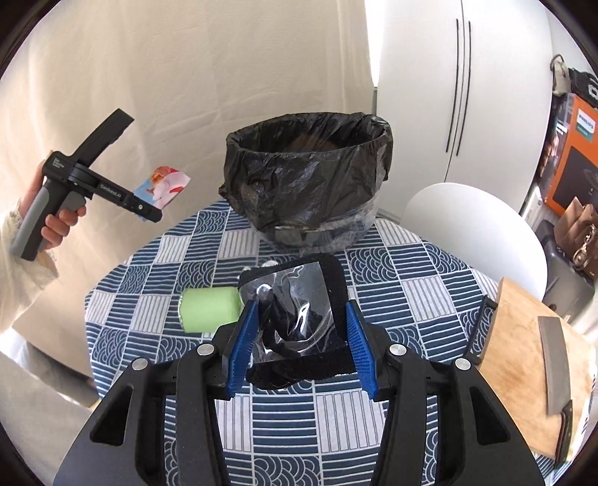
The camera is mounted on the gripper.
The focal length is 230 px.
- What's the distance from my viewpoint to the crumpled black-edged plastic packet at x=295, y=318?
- Maybe 11.4 centimetres.
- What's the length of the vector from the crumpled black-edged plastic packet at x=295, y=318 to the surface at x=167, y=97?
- Around 64.7 centimetres, point to point.
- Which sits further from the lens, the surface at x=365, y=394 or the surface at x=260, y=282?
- The surface at x=365, y=394 is more distant.
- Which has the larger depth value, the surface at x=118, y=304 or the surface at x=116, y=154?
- The surface at x=116, y=154 is the farther one.
